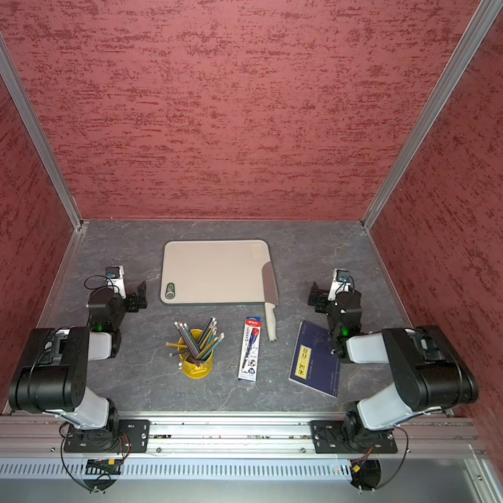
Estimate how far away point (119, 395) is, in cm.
82.1
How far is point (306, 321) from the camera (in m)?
0.948
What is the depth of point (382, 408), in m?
0.581
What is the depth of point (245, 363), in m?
0.861
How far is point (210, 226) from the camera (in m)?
1.217
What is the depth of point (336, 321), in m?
0.759
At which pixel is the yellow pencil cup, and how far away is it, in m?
(190, 368), 0.783 m
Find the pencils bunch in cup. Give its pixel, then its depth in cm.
(196, 353), 81.6 cm
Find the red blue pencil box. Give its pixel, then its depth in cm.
(251, 337), 90.7 cm
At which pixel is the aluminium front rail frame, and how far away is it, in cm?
(431, 464), 75.8 cm
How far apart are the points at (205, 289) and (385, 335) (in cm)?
58.8
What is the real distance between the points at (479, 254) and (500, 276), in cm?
7.3
